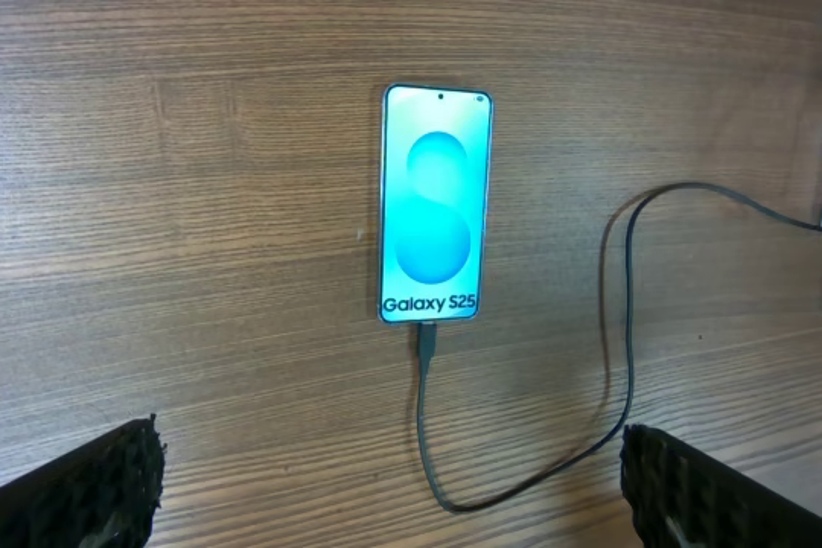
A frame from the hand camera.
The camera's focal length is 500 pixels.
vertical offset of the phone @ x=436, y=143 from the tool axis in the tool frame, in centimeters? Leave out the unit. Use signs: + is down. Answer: -1.2
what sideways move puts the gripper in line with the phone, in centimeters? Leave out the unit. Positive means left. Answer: -2.1
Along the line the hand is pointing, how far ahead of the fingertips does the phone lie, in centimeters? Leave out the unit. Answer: 23.5
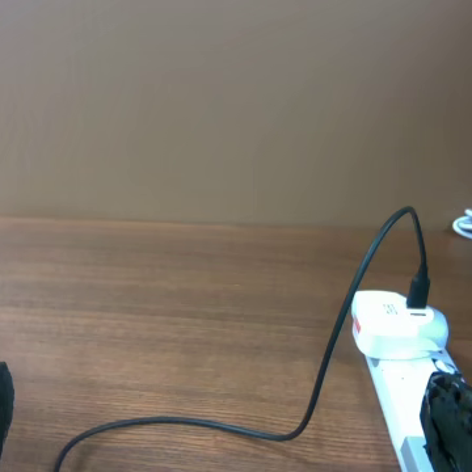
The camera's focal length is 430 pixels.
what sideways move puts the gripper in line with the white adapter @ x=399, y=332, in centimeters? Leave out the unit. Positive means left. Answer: -13.9
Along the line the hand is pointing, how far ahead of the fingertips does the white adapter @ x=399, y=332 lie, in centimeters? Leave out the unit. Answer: 19.8
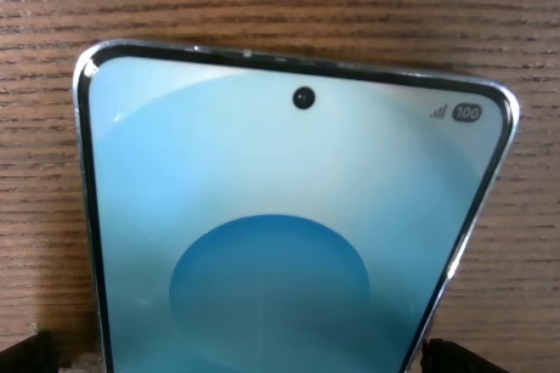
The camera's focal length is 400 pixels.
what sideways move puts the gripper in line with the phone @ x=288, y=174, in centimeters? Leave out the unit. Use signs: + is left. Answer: -0.8
